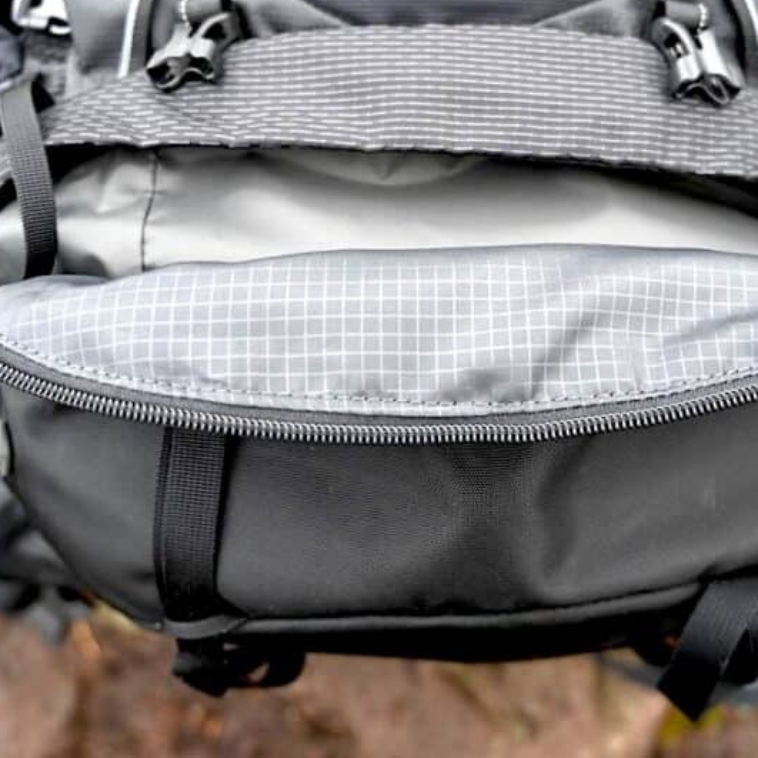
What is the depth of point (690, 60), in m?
0.311
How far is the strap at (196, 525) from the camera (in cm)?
31.2
